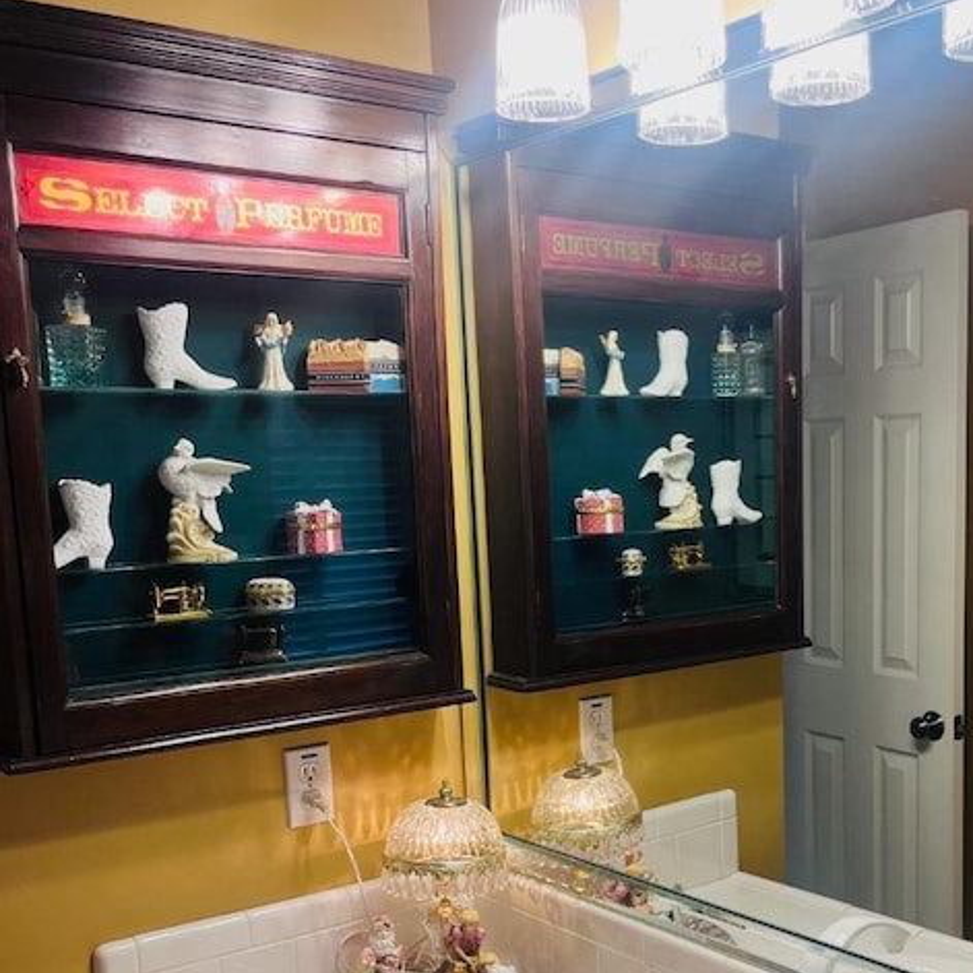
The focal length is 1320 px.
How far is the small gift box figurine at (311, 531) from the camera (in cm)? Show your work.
Opposite edges: (285, 528), (343, 528)
Physical size ≈ 8.0 cm
Apparent size = 343 - 285 = 58 px
Distance from the camera = focal length × physical size / apparent size = 1320 × 8.0 / 58 = 182.1 cm
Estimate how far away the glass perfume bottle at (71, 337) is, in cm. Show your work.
Opposite edges: (75, 272), (78, 389)
Physical size ≈ 14.2 cm
Apparent size = √((78 - 75)² + (389 - 272)²) = 117 px
Distance from the camera = focal length × physical size / apparent size = 1320 × 14.2 / 117 = 160.2 cm
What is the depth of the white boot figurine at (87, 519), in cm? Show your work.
Opposite edges: (88, 480), (86, 567)
Physical size ≈ 10.8 cm
Apparent size = √((88 - 86)² + (567 - 480)²) = 87 px
Distance from the camera = focal length × physical size / apparent size = 1320 × 10.8 / 87 = 163.9 cm
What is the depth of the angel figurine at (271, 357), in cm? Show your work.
Opposite edges: (272, 311), (274, 393)
Physical size ≈ 11.0 cm
Apparent size = √((274 - 272)² + (393 - 311)²) = 82 px
Distance from the camera = focal length × physical size / apparent size = 1320 × 11.0 / 82 = 177.1 cm
